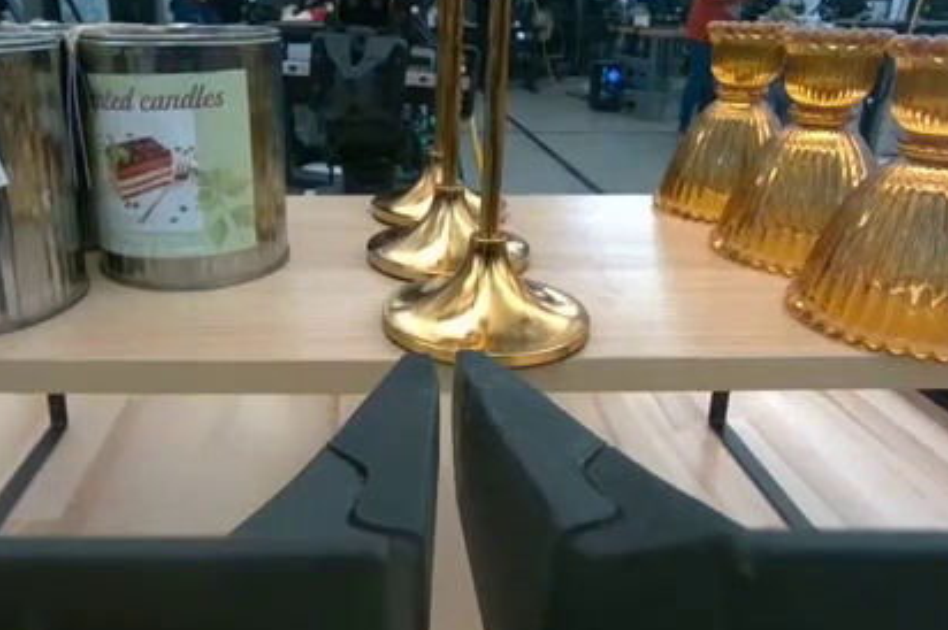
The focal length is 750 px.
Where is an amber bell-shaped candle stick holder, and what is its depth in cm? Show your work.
Pixel: (912, 286)
Edge pixels: (911, 355), (926, 38)
Apparent span = √((926 − 911)² + (355 − 38)²) = 317 px
Actual span ≈ 9.7 cm
Depth = focal length × actual span / apparent span = 750 × 9.7 / 317 = 22.9 cm
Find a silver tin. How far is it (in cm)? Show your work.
Pixel: (210, 63)
Edge pixels: (90, 159), (283, 152)
Apparent span = √((283 − 90)² + (159 − 152)²) = 193 px
Actual span ≈ 7.1 cm
Depth = focal length × actual span / apparent span = 750 × 7.1 / 193 = 27.6 cm
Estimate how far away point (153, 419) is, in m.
0.47
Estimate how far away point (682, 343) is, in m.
0.23
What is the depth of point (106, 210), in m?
0.28
